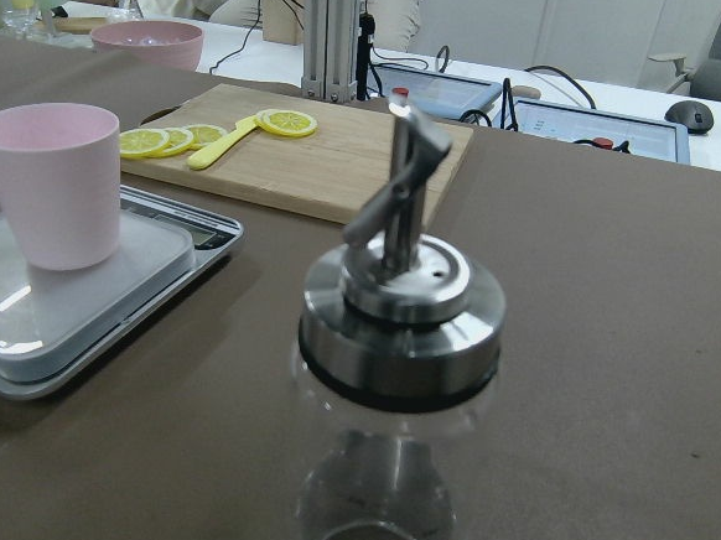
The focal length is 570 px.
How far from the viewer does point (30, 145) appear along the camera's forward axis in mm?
347

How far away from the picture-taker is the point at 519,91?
110.7 cm

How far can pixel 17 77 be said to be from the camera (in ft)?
2.465

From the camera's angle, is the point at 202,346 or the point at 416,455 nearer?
the point at 416,455

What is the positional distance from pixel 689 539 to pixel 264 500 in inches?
7.92

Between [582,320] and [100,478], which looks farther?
[582,320]

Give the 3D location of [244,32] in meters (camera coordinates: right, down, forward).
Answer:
(-0.300, -0.615, 1.468)

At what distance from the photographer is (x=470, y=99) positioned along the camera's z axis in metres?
1.013

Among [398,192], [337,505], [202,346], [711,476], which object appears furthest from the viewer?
[202,346]

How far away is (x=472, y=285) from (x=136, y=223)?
0.323 m

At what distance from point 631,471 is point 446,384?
0.226 meters

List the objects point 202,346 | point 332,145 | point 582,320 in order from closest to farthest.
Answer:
point 202,346 < point 582,320 < point 332,145

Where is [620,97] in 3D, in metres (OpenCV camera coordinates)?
(0.531, -0.354, 1.174)

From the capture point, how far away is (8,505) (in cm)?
26.2

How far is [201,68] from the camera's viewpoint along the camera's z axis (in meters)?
1.194

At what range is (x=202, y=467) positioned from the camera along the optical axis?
0.286m

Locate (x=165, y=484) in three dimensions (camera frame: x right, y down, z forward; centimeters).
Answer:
(-9.4, 10.4, 27.7)

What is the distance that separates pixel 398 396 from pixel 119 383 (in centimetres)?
24.8

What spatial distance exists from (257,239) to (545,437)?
0.262 meters

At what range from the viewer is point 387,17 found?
1526 millimetres

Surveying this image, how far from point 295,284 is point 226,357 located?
0.086 m

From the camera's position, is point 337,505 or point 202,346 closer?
point 337,505

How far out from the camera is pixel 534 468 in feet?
0.984
